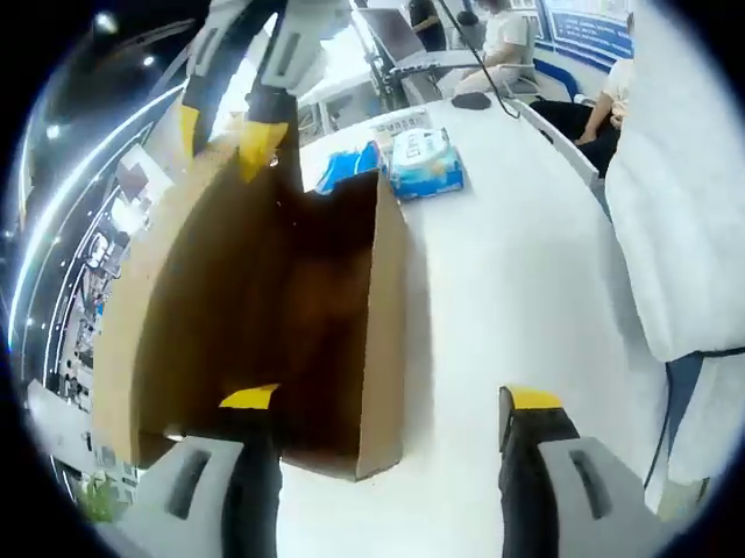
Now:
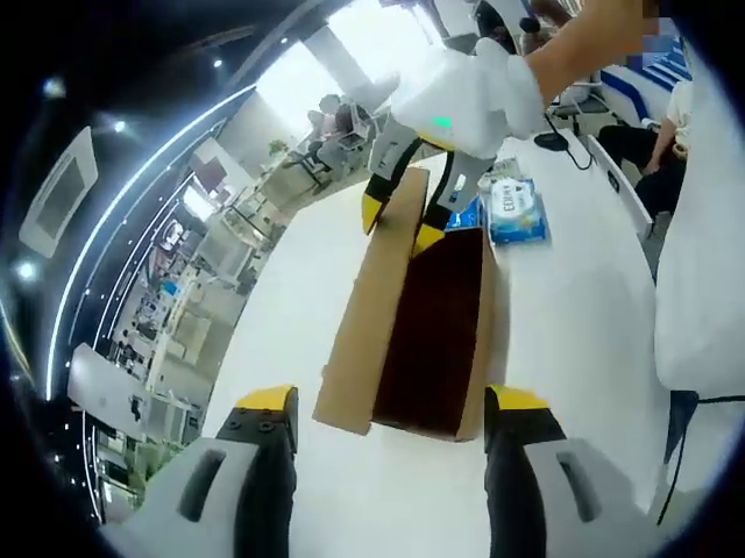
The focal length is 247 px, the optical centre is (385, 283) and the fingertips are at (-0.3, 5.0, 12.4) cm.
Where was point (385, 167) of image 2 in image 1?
[203, 63]
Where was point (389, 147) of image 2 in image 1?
[209, 36]
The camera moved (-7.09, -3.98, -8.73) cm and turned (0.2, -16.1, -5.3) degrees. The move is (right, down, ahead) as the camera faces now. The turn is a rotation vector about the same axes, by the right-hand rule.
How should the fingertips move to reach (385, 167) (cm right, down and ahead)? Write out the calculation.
Same point in image 1: (203, 63)
Lens distortion: too large to triangulate
Depth ≈ 19.3 cm
Right of the camera ≈ 0.0 cm
Down from the camera ≈ -9.9 cm
From the fingertips = (right, down, depth) − fingertips = (0.0, -9.9, 19.3) − (-0.3, 5.0, 12.4) = (0.3, -14.9, 6.9) cm
Between the fingers? no
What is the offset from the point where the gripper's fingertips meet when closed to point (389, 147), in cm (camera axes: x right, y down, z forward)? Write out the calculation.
Same point in image 1: (209, 36)
Lens distortion: too large to triangulate
Depth ≈ 18.0 cm
Right of the camera ≈ 0.3 cm
Down from the camera ≈ -11.2 cm
From the fingertips = (right, down, depth) − fingertips = (0.3, -11.2, 18.0) − (-0.3, 5.0, 12.4) = (0.6, -16.2, 5.6) cm
Between the fingers? no
